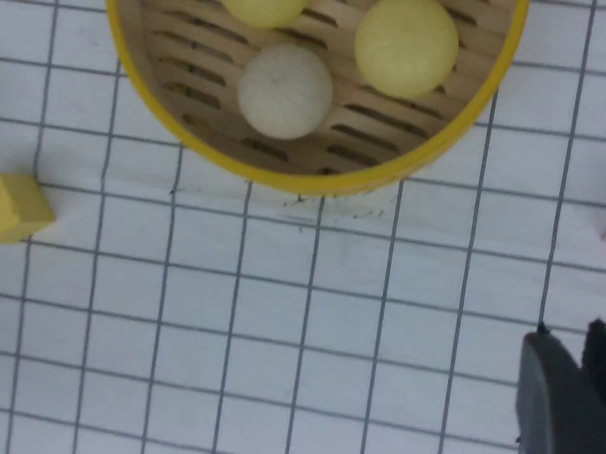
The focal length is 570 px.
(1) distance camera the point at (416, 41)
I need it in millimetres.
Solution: 290 mm.
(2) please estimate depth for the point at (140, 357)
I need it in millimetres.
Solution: 408 mm.
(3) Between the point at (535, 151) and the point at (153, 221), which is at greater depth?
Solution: The point at (153, 221).
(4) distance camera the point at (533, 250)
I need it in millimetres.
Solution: 343 mm.
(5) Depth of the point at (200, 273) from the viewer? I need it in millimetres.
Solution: 394 mm.
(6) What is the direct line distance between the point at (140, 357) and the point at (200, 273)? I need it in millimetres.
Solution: 75 mm.
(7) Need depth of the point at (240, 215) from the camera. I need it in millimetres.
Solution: 385 mm.
